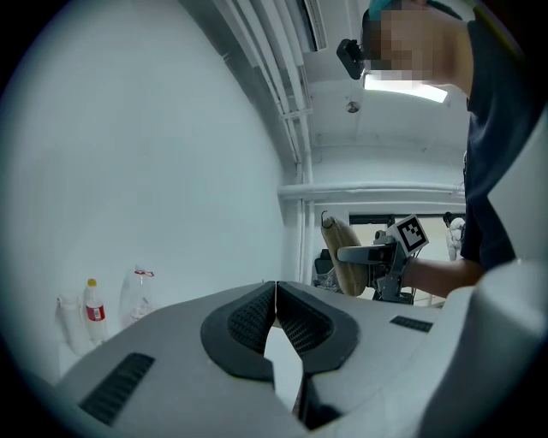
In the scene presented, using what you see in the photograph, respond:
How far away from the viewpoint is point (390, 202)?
1.921 meters

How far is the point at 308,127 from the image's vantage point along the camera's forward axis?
76.48 inches

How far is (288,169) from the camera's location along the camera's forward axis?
2411 millimetres

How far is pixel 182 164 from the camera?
1.825ft

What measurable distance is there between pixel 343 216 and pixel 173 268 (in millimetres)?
2349

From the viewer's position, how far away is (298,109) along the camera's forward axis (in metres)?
1.321

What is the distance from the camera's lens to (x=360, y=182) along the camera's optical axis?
5.327 ft

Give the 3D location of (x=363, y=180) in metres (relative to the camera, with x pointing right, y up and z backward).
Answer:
(1.542, 0.668, -1.950)

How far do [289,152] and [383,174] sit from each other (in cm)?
183.5

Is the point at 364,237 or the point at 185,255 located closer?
the point at 185,255

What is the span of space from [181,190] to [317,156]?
2.384 metres

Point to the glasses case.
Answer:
(345, 276)

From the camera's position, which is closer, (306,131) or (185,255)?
(185,255)

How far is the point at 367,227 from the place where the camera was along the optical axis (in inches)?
84.29

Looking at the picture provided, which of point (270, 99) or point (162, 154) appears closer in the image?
point (162, 154)

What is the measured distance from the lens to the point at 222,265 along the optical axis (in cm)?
83.8

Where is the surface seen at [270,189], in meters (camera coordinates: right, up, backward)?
(-0.066, 0.390, -1.718)

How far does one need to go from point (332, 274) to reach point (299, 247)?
67.5 cm
